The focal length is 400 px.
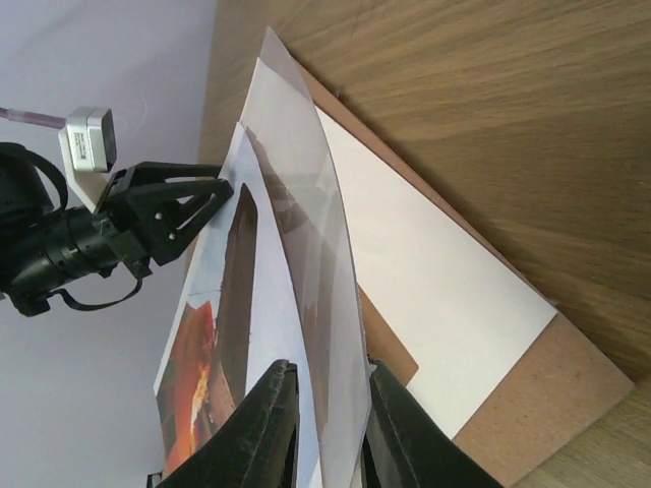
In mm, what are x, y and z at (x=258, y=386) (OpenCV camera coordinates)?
(-13, 27, 77)

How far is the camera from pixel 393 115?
6.96 inches

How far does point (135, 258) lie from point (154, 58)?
0.324 meters

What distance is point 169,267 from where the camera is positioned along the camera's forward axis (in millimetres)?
558

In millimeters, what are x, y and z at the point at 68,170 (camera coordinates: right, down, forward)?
(-193, -56, 294)

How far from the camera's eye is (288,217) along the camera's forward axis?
24.8cm

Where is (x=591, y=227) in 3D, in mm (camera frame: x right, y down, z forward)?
(70, -5, 104)

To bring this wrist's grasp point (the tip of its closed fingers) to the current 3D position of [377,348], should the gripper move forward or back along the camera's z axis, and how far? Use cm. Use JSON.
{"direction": "forward", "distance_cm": 7.0}

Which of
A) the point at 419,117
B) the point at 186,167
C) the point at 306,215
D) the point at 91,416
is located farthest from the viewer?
the point at 91,416

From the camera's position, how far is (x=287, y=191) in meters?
0.251

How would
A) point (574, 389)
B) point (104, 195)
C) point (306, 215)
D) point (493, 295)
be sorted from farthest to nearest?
point (104, 195) > point (306, 215) > point (493, 295) > point (574, 389)

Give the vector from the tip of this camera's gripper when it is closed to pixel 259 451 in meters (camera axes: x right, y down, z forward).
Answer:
(-0.011, -0.002, -0.036)

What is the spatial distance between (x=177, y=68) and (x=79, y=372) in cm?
42.8

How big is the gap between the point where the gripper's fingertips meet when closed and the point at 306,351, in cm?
12.3

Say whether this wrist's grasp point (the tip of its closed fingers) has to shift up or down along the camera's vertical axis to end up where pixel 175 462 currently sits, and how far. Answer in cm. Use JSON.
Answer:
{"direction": "down", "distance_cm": 20.5}

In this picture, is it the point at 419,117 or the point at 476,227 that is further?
the point at 419,117

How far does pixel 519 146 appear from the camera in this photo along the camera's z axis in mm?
123

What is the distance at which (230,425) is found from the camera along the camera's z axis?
6.3 cm

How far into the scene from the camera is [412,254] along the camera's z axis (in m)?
0.154

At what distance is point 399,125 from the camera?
0.567 ft

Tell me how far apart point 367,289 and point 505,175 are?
2.96 inches

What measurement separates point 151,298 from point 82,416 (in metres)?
0.185

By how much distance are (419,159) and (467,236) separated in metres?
0.044

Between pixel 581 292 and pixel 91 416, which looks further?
pixel 91 416

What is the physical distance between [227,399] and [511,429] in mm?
249

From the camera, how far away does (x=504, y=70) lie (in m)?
0.130

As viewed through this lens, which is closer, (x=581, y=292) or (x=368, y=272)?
(x=581, y=292)
